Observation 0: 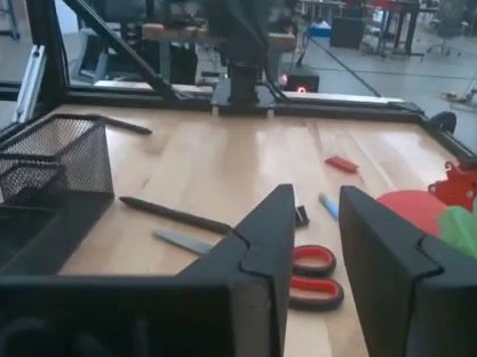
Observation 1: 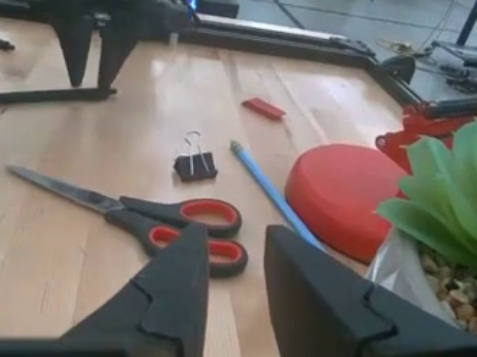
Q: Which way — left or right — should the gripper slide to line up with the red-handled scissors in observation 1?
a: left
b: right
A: a
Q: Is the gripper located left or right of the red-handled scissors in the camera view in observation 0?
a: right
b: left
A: b
